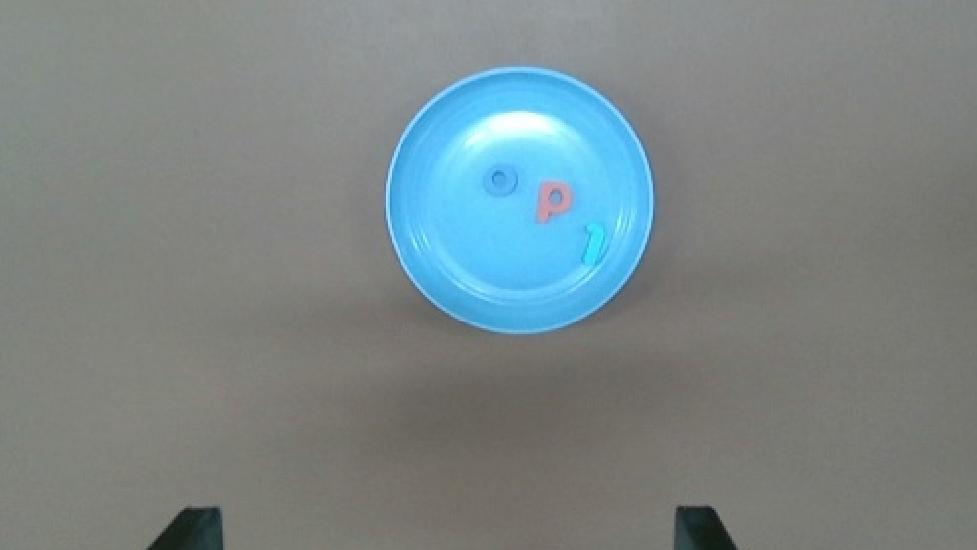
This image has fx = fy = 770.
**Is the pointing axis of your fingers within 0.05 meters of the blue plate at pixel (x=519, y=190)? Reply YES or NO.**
NO

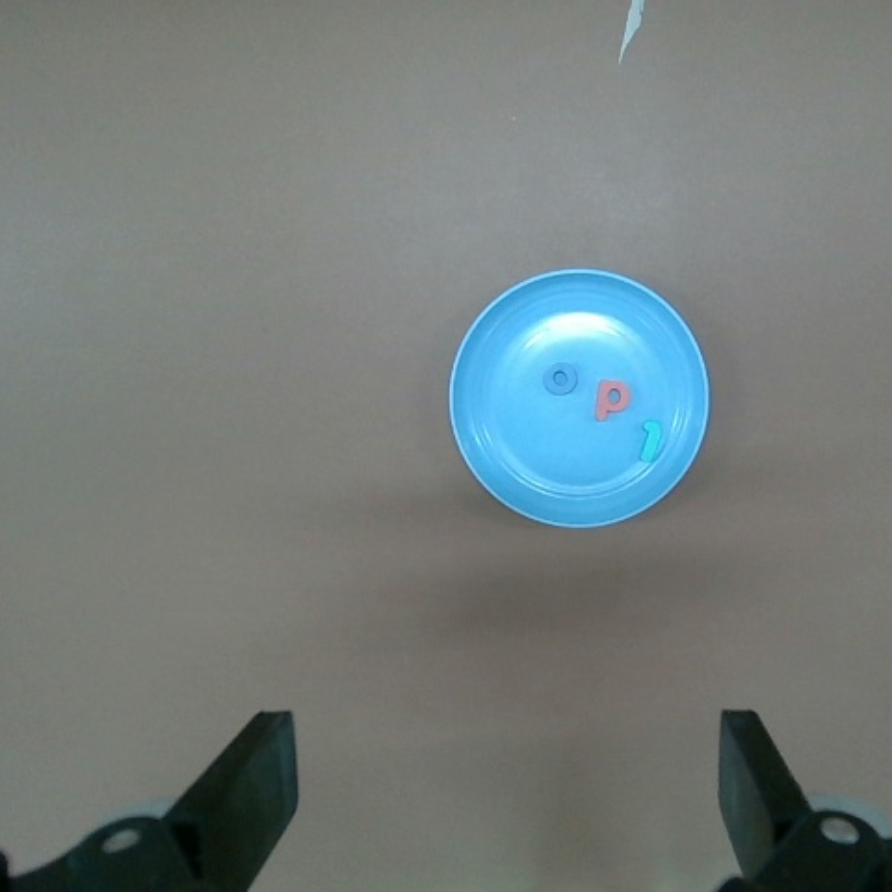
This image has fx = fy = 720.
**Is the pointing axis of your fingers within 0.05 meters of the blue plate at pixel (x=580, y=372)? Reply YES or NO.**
NO

